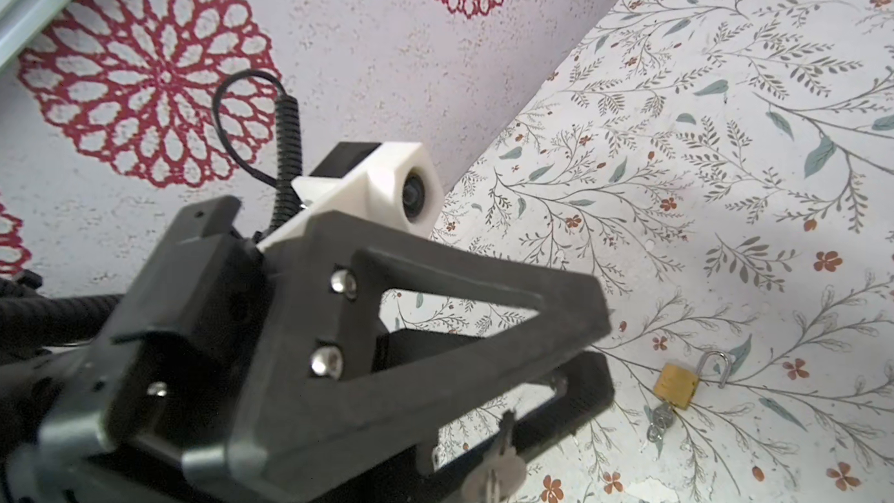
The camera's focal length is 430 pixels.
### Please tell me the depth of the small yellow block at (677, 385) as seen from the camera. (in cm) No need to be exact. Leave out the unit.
30

